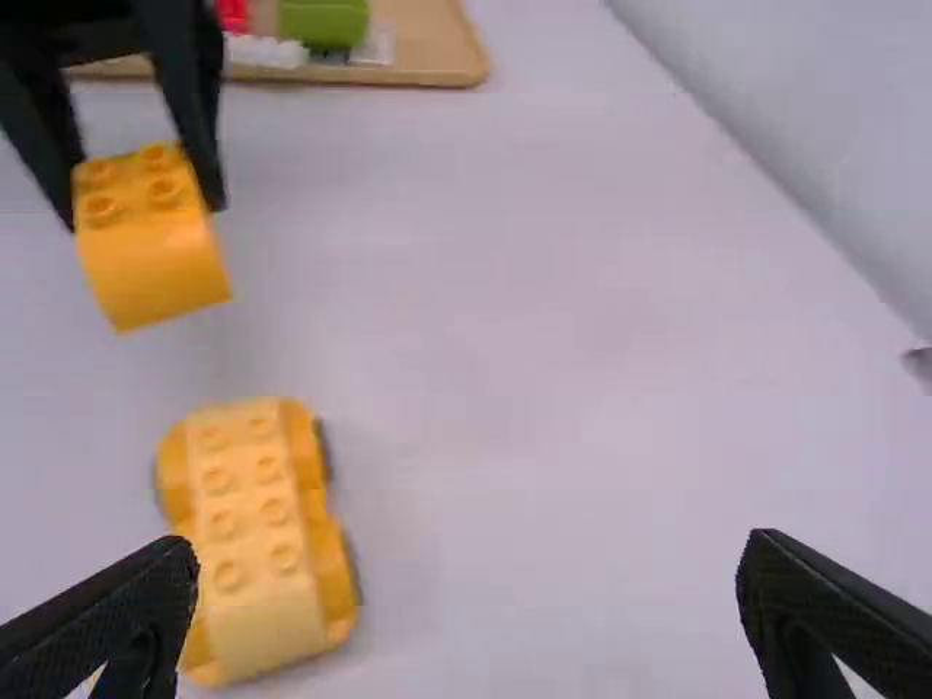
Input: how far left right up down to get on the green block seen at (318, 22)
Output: Jog 107mm left and 110mm up.
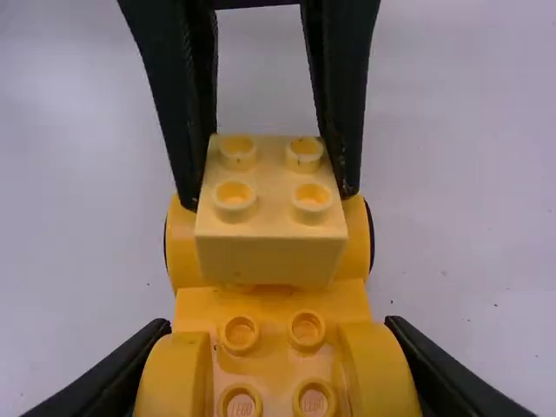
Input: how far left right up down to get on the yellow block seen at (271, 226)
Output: Jog 2mm left and 38mm up.
